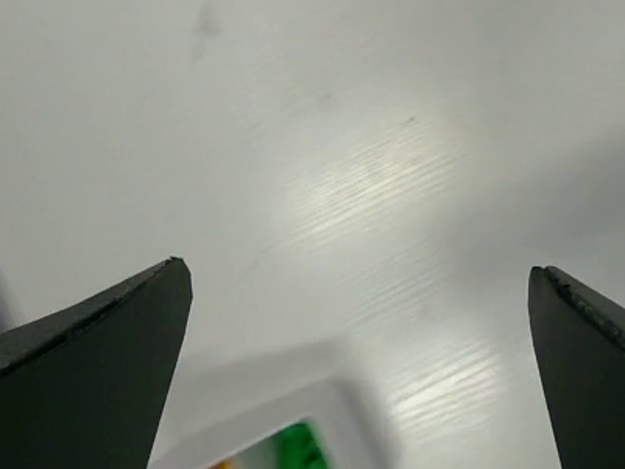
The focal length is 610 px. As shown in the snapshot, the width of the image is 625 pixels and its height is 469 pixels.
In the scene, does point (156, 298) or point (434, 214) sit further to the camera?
point (434, 214)

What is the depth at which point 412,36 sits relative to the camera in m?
0.398

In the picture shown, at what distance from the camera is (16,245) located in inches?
19.80

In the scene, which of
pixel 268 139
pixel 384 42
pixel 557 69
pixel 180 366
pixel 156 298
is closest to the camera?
pixel 156 298

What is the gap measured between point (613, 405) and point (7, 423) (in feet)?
0.288

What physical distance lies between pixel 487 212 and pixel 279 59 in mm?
178

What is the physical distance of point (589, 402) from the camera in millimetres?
104

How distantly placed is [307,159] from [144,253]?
0.475 ft

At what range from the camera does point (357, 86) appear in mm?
412

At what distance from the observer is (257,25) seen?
42.8cm

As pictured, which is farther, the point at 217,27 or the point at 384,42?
the point at 217,27

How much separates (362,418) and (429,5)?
289mm

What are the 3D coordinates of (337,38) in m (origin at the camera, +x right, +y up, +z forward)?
(0.017, 0.135, 0.413)

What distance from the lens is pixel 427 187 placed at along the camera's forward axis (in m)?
0.407

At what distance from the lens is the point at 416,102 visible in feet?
1.320

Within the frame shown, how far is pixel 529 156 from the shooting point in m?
0.386

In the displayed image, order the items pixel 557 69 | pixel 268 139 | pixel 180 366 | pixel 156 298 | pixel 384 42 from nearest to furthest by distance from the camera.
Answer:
pixel 156 298 < pixel 557 69 < pixel 384 42 < pixel 268 139 < pixel 180 366

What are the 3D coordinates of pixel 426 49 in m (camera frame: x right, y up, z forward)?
(0.076, 0.124, 0.397)

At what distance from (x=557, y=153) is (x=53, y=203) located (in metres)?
0.373

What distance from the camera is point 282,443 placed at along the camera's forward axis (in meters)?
0.415

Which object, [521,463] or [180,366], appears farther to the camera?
[180,366]

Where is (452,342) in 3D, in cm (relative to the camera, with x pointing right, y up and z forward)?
(9.6, -7.3, 41.3)

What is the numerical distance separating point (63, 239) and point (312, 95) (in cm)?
22.5
